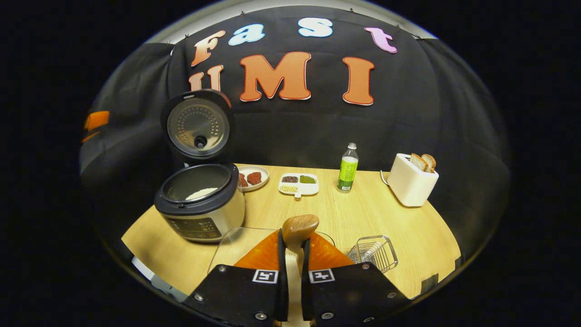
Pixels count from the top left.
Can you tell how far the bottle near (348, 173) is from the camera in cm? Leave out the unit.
50.3

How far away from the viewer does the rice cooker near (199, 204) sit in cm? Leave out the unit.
24.8

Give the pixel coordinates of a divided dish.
(298, 184)

